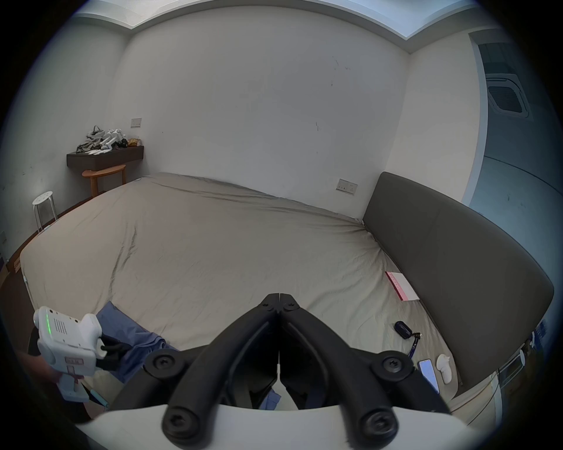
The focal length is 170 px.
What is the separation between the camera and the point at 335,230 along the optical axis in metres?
1.085

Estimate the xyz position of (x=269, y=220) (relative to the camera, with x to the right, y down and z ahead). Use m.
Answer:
(-0.072, -0.028, 0.965)

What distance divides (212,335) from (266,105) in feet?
4.667

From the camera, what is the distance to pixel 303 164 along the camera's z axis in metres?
1.280

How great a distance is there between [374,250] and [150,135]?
7.143 feet

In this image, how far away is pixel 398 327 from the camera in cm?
42.0

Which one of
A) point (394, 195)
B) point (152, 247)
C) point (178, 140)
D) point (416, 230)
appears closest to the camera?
point (152, 247)

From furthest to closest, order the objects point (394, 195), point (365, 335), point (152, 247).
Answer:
point (394, 195), point (152, 247), point (365, 335)

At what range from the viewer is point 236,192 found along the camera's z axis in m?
1.229

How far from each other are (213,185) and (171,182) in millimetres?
355

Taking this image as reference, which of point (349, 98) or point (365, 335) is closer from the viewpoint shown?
point (365, 335)

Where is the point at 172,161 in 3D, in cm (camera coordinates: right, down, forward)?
(-102.9, -60.1, 127.5)

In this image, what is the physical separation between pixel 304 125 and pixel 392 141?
797mm

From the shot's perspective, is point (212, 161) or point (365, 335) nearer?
point (365, 335)

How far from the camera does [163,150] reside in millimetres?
1224

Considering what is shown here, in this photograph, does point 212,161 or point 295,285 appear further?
point 212,161

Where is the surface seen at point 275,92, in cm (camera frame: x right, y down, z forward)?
(-4.6, -103.1, 102.6)

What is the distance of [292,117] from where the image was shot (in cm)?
111.7

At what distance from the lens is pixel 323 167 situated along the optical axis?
1281mm

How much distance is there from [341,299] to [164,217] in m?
0.883

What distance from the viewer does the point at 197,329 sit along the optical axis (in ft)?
1.075

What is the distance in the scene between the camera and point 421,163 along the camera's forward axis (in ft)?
2.663

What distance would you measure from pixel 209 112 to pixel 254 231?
1111 millimetres
